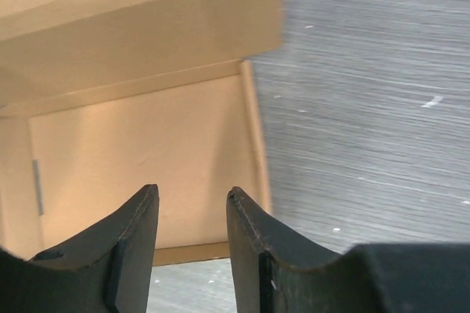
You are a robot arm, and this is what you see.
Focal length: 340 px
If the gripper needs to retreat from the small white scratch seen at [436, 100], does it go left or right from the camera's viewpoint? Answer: left
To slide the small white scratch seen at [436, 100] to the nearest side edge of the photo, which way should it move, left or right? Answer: right
